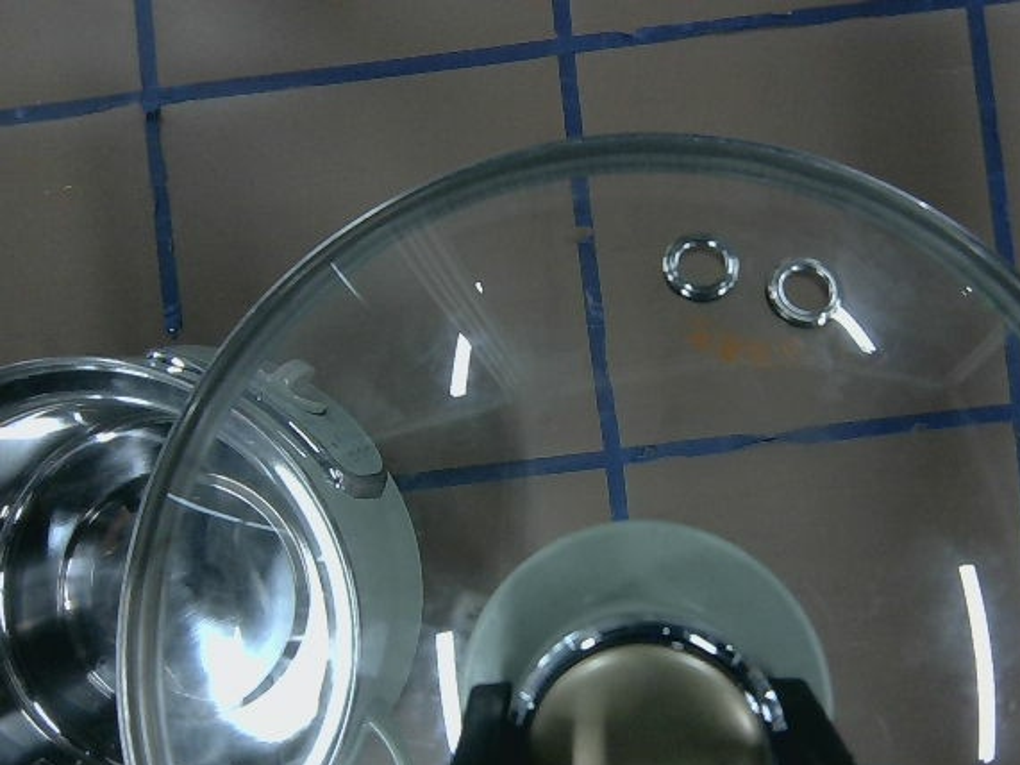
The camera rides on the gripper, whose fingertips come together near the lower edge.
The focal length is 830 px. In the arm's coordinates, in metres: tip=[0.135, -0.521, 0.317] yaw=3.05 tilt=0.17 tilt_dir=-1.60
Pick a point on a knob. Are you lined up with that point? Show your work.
Knob: pixel (647, 751)
Going straight down, the gripper lands at: (636, 728)
Offset right in the image ≈ 0.001 m
Offset up in the image ≈ 0.004 m
Image right, in the arm's axes = (cos(yaw), sin(yaw)) = (cos(3.05), sin(3.05)) = (-0.996, 0.091)
Image up, in the arm's axes = (-sin(yaw), cos(yaw)) = (-0.091, -0.996)
Move = offset right · image right + offset up · image up = 0.001 · (-0.996, 0.091) + 0.004 · (-0.091, -0.996) = (-0.001, -0.004) m
New position = tip + move = (0.135, -0.521) + (-0.001, -0.004) = (0.134, -0.525) m
Length of the move = √((-0.001)² + (-0.004)²) = 0.004 m
Lined up (within 0.02 m)? 0.004 < 0.02, so yes
